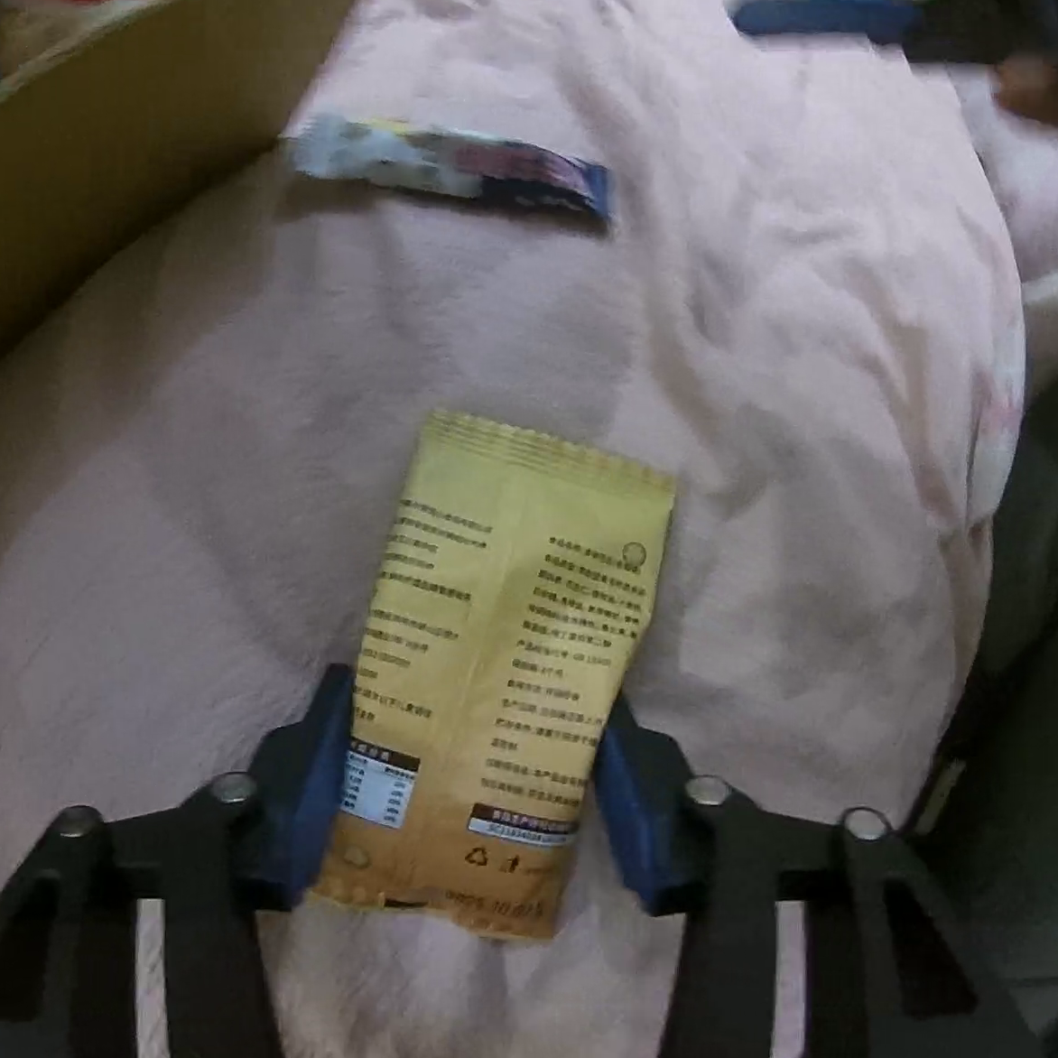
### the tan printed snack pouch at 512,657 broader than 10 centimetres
No.

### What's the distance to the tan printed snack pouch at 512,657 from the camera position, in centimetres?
Approximately 9.8 centimetres.

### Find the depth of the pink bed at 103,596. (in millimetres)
Close to 87 millimetres.

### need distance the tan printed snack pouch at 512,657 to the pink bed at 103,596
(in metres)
Close to 0.077 metres.

